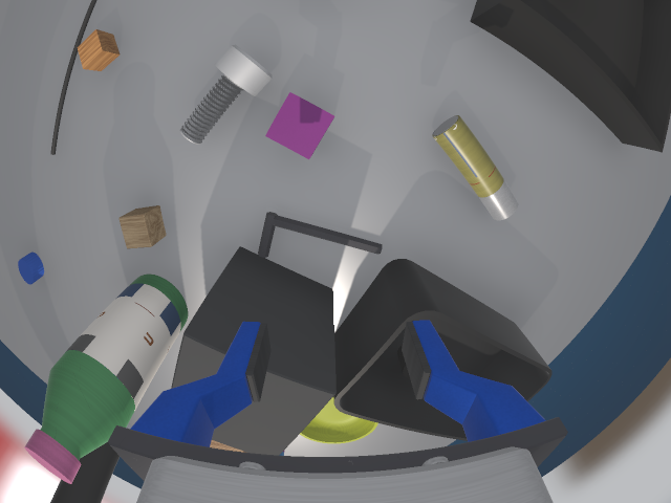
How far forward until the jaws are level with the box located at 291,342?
roughly 0.030 m
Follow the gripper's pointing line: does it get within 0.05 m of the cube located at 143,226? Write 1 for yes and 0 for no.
0
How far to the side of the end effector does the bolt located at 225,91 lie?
0.057 m left
